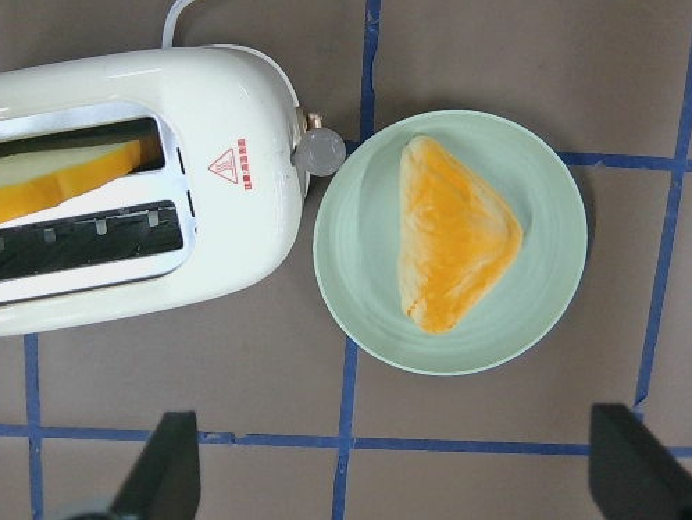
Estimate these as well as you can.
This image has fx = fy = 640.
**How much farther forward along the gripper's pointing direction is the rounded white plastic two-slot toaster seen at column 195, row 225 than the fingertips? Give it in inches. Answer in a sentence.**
Ignoring sideways offset, the rounded white plastic two-slot toaster seen at column 195, row 225 is ahead of the fingertips along the approach axis by 6.4 in.

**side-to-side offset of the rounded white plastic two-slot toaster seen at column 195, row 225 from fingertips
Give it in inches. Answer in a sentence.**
To line the gripper up with the rounded white plastic two-slot toaster seen at column 195, row 225, it needs to move 3.4 in to the left.

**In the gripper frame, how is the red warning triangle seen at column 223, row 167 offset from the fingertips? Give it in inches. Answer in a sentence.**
Measured from the fingertips in the gripper's frame, the red warning triangle seen at column 223, row 167 lies 2.8 in to the left, 2.1 in up and 6.2 in forward.

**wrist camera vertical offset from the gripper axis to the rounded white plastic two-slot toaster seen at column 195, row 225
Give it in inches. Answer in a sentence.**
In the eye-in-hand camera, the up/down gap between the gripper's aim and the rounded white plastic two-slot toaster seen at column 195, row 225 is 1.0 in up.

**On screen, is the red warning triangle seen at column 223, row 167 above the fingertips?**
Yes.

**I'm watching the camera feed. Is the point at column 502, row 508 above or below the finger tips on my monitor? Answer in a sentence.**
In the photo, the point at column 502, row 508 is below the finger tips.

